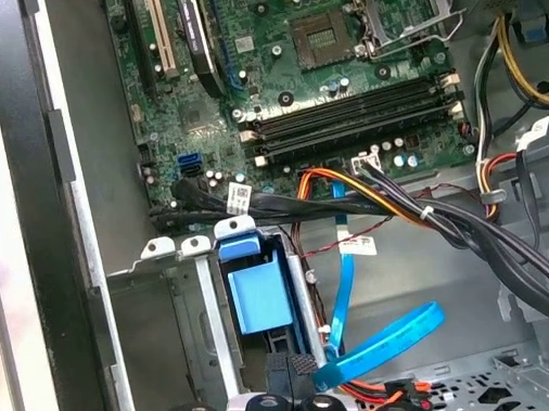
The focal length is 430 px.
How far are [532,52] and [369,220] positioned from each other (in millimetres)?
188

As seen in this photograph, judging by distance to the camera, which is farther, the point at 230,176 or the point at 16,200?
the point at 230,176

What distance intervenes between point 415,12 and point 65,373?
32.5 centimetres

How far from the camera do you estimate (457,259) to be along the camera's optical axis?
0.328 m

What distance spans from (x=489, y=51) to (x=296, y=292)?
0.794 ft

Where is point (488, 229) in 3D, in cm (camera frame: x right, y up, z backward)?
(12.0, -1.3, -24.3)

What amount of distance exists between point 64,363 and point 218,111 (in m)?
0.217

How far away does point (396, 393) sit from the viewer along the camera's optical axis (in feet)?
0.597

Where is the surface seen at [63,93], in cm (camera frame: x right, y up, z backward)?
(-9.0, 4.7, -17.9)

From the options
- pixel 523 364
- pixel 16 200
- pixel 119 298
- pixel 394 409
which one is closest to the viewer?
pixel 394 409

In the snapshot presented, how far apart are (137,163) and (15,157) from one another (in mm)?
146

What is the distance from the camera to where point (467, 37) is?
33.3 centimetres

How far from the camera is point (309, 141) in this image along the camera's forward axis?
304mm

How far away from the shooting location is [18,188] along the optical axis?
0.169 m

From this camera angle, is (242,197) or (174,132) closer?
(242,197)

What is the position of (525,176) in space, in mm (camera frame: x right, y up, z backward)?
(144, 17, -250)

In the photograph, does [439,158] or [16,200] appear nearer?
[16,200]

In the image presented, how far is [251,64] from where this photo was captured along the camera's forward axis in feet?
1.088

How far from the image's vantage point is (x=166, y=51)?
1.063 feet

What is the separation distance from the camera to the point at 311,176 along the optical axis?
292 mm

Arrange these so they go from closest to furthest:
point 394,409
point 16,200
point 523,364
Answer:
point 394,409
point 16,200
point 523,364

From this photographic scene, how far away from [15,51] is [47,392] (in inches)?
11.04

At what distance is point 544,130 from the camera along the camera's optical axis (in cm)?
23.8
